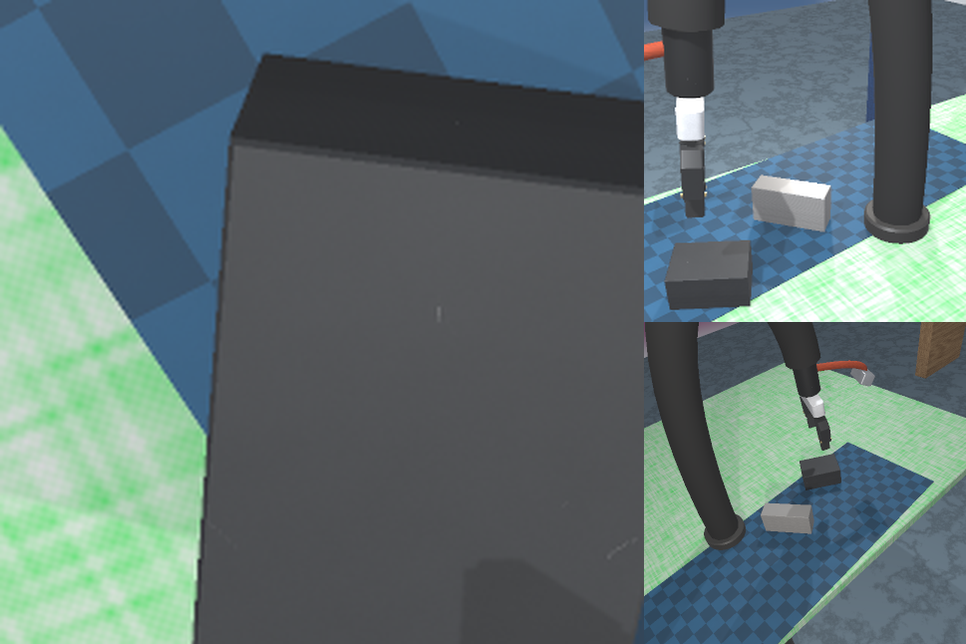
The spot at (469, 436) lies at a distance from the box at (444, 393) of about 0.007 metres.
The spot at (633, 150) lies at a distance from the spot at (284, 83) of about 0.051 metres.
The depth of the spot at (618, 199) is 0.197 metres.
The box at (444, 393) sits 0.210 metres from the camera.
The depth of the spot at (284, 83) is 0.223 metres.
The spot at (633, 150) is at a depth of 0.212 metres.
